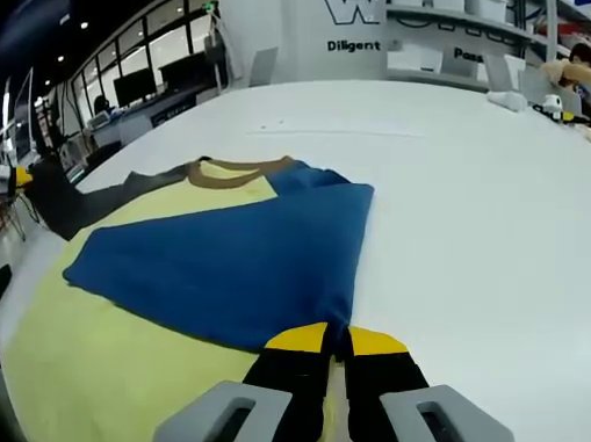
Question: Which is at less depth: the blue panel @ (232, 260) or the brown collar @ (232, 167)?
Answer: The blue panel.

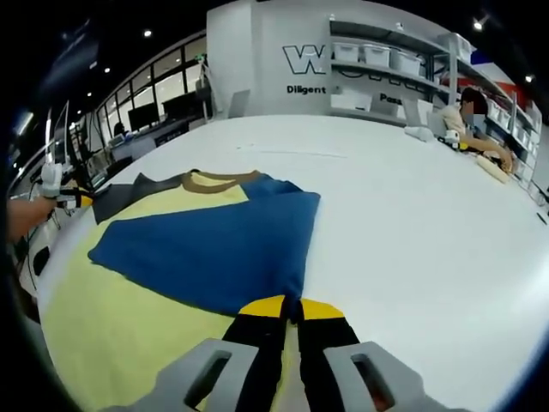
Question: Which is at less depth: the white bench @ (402, 215) or the garment @ (207, 249)?
Answer: The garment.

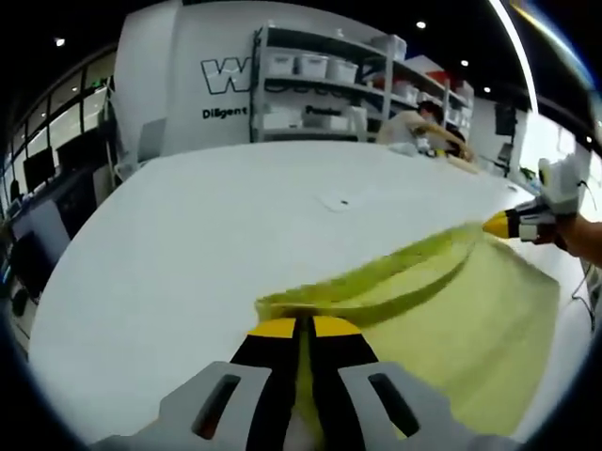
Question: Which is at less depth: the surface at (261, 120) or the white table @ (189, 244)?
Answer: The white table @ (189, 244).

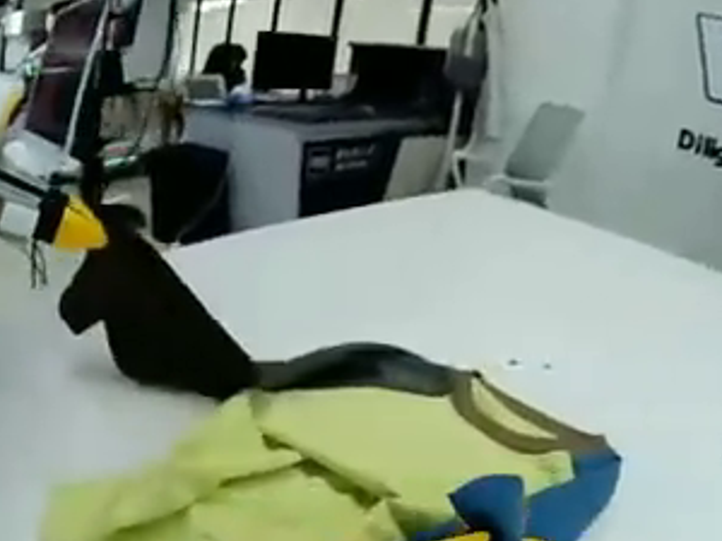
Question: Which is at less depth: the blue sleeve @ (559, 498) or the surface at (340, 121)?
Answer: The blue sleeve @ (559, 498).

